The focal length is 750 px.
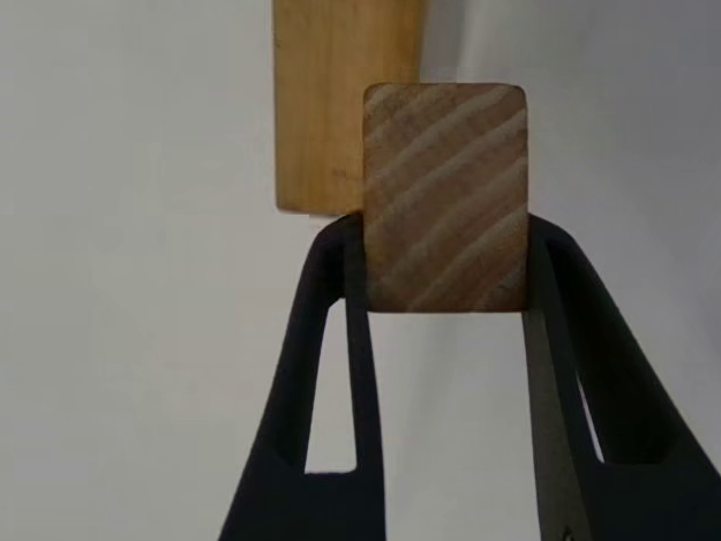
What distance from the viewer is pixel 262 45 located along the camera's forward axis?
19.7cm

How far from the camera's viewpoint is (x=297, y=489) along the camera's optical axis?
7.7 centimetres

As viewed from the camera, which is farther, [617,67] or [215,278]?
[215,278]

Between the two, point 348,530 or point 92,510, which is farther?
point 92,510

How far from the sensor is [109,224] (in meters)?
0.245

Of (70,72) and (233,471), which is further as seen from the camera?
(233,471)

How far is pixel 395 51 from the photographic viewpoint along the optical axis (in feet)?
0.472

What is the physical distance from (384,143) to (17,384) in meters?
0.250

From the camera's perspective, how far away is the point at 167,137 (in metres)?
0.221

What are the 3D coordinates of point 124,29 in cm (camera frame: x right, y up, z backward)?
(-6.4, 6.5, -20.4)

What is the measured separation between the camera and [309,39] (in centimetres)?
14.4

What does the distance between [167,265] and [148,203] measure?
2.4cm

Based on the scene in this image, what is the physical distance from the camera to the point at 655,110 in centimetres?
18.4

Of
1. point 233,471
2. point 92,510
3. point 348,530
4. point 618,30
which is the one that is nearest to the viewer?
point 348,530

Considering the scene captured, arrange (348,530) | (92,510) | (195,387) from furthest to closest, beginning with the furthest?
(92,510)
(195,387)
(348,530)

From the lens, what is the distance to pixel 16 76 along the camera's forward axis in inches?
8.65

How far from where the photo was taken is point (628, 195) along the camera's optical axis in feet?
0.653

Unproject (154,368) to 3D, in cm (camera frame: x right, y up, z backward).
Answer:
(-7.7, -3.7, -28.2)

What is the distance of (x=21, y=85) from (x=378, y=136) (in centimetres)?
15.5

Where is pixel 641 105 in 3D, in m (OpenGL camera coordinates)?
(0.071, 0.042, -0.184)

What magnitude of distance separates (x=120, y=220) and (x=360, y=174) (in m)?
0.114

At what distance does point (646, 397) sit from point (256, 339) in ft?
0.620

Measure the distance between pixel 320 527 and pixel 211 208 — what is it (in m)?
0.171
